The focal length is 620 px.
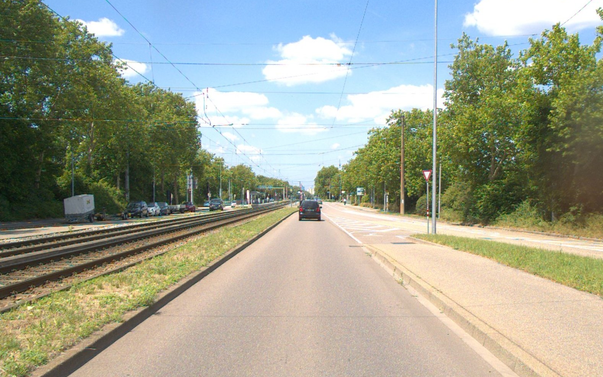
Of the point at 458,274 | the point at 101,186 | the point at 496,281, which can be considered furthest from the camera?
the point at 101,186

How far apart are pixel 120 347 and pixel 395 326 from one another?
3179 millimetres

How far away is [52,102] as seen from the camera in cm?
5791

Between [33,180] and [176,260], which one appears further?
[33,180]

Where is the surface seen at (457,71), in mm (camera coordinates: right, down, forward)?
(11537, -8225, 45317)

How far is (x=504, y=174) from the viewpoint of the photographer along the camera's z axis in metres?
50.9

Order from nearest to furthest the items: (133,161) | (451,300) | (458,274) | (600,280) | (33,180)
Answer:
(451,300) < (600,280) < (458,274) < (33,180) < (133,161)

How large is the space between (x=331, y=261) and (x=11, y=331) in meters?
9.92

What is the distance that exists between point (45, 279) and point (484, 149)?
1633 inches

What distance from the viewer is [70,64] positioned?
175 feet

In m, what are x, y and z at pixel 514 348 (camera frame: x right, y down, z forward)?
(2.05, 1.47, 5.86)

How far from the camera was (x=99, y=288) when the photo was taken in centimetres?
963

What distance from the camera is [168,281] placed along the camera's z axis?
401 inches

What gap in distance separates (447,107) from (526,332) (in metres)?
44.3

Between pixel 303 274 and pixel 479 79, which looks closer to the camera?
pixel 303 274

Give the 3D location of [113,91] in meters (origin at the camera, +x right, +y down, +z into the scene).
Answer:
(-15.95, -7.83, 53.38)

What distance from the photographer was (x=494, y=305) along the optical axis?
7.98 meters

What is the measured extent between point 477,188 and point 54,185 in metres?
40.5

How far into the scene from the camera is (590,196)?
34.3 meters

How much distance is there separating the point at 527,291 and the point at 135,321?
5567 mm

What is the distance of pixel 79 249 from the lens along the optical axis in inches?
755

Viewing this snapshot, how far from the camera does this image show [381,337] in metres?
6.82

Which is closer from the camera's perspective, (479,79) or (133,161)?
(479,79)
